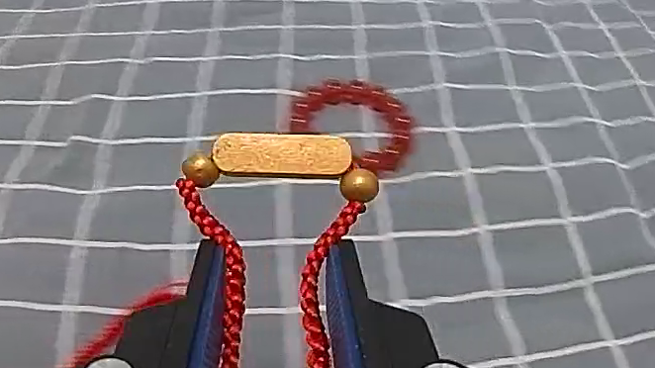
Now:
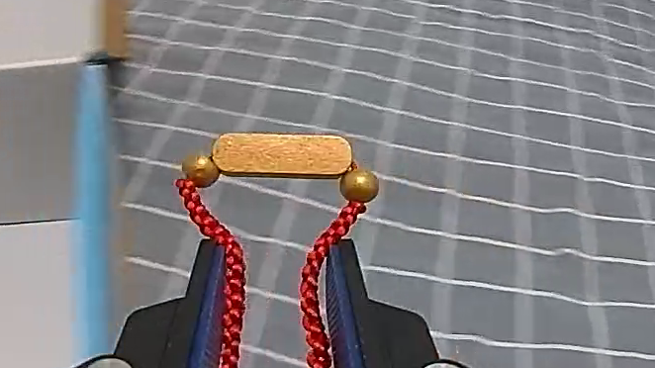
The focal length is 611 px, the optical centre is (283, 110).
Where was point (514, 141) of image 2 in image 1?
[73, 39]
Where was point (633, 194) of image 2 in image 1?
[202, 66]
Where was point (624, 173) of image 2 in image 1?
[199, 47]
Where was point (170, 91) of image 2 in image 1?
out of view
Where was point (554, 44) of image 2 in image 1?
out of view
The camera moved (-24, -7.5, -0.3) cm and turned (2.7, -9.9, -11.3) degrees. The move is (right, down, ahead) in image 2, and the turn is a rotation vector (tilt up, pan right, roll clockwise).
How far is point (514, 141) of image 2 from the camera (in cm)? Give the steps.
Match in image 1: (73, 39)
Lens distortion: too large to triangulate
Depth: about 43.8 cm
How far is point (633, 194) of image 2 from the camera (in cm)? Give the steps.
Match in image 1: (202, 66)
Lens distortion: too large to triangulate
Depth: about 39.7 cm
